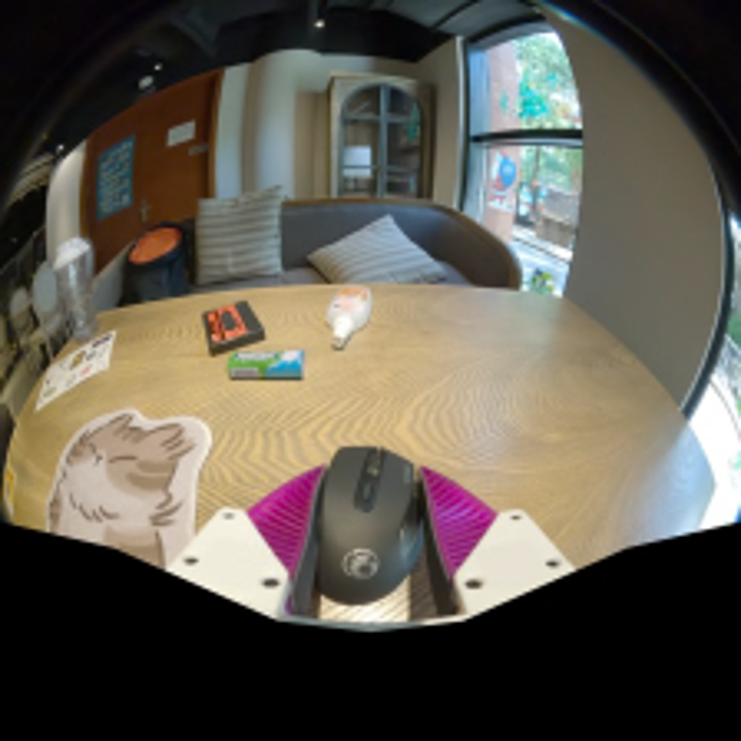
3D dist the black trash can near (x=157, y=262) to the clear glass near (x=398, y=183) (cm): 200.5
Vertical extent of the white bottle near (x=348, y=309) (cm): 2.4
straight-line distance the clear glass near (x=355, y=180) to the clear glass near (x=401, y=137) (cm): 60.2
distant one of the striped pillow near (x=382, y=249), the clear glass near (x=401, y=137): clear glass
